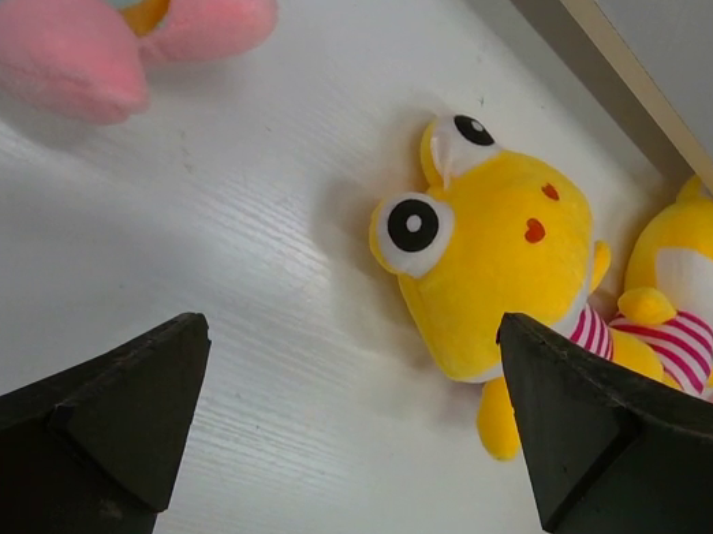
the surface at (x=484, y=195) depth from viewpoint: 24.2 cm
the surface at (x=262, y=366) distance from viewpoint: 25.8 cm
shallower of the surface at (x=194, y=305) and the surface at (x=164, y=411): the surface at (x=164, y=411)
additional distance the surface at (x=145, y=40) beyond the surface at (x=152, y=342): 4.8 cm
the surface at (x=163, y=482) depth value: 12.0 cm
